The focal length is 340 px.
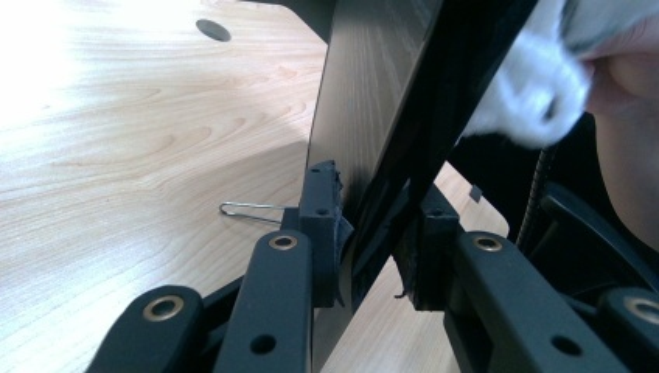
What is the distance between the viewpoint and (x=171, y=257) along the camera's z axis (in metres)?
0.25

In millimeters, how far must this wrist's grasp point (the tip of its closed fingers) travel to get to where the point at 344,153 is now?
40

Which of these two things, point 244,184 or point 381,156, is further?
point 244,184

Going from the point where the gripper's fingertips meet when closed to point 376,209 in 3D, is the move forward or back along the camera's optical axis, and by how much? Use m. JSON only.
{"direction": "back", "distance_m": 0.027}

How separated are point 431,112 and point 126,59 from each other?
0.39 meters

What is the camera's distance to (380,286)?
0.34 meters

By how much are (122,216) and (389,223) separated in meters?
0.23

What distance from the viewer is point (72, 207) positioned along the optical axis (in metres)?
0.23

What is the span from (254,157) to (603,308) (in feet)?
1.08

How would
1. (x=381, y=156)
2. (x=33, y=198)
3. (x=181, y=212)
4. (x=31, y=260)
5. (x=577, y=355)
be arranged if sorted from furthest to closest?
(x=181, y=212) > (x=33, y=198) > (x=31, y=260) > (x=381, y=156) > (x=577, y=355)

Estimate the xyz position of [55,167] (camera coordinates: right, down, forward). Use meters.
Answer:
(-0.200, -0.014, 0.245)

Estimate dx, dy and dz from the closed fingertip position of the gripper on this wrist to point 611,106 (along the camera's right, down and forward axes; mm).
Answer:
(160, -50, 90)

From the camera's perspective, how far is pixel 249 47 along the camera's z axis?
1.633ft

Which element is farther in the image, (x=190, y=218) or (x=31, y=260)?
(x=190, y=218)

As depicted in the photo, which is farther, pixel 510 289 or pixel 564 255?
pixel 564 255

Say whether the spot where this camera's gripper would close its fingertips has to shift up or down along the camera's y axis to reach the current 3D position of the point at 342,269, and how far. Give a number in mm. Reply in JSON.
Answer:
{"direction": "down", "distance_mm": 23}

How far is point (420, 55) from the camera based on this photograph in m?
0.06

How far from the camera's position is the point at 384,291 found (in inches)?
13.26

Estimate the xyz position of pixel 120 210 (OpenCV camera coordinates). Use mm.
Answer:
(-155, 18, 250)

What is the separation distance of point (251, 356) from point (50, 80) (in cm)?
35.1

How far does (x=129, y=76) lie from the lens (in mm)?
338

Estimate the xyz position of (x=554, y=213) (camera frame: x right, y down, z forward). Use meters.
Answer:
(0.302, 0.036, 0.451)

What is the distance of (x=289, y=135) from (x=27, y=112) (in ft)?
0.79

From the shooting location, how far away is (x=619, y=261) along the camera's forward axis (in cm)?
42.2

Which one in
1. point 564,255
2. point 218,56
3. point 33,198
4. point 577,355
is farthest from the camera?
point 564,255

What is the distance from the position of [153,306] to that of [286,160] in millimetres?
327

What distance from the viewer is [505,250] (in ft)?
0.24
